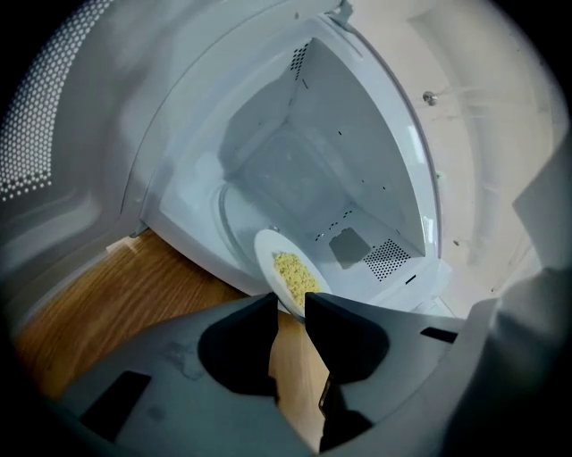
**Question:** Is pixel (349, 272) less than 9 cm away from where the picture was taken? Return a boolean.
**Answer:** false

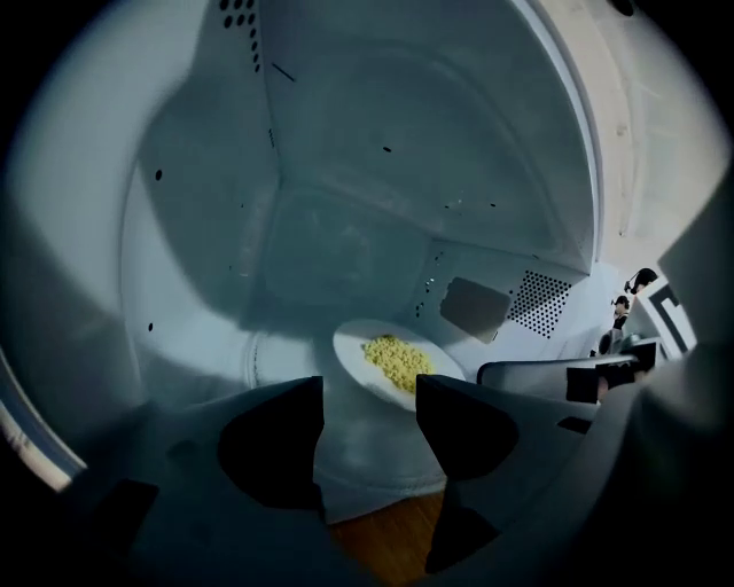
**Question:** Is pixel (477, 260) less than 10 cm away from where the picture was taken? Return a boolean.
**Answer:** false

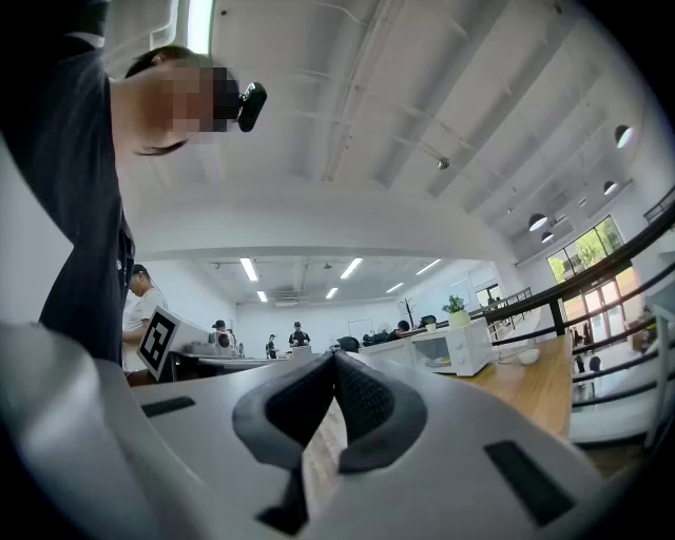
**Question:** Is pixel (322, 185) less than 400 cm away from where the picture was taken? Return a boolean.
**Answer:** true

